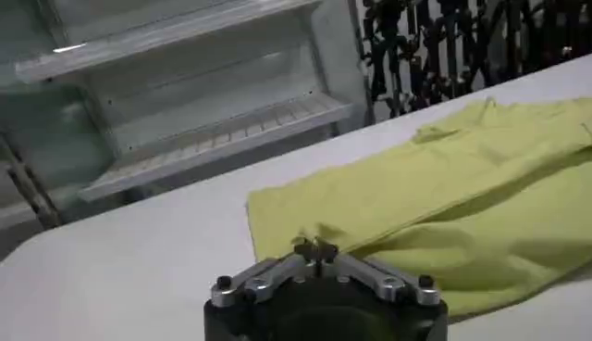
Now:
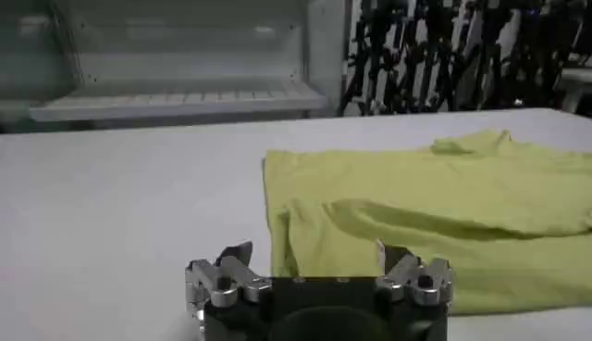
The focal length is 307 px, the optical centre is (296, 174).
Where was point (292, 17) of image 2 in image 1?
[297, 35]
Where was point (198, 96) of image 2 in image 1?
[225, 138]
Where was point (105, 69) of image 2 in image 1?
[138, 135]
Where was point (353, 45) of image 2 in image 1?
[366, 44]
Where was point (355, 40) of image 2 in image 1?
[366, 38]
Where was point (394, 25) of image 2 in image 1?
[404, 11]
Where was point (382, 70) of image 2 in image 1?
[403, 60]
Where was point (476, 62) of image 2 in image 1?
[503, 21]
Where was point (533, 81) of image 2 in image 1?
[577, 21]
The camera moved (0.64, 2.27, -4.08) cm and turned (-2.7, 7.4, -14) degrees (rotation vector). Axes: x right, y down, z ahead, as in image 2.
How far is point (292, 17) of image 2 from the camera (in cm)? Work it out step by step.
Match in image 1: (297, 35)
Lens distortion: small
Without the rotation = (297, 35) rotated by (2.7, -7.4, 14) degrees = (293, 17)
Disparity in x = 293 − 292 = 1 px, too small to triangulate
Depth by eye ≈ 126.6 cm
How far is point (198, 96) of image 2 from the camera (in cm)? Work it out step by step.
Match in image 1: (225, 138)
Lens distortion: small
Without the rotation = (225, 138) rotated by (2.7, -7.4, 14) degrees = (195, 100)
Disparity in y = 100 − 96 = 4 px, too small to triangulate
Depth by eye ≈ 105.9 cm
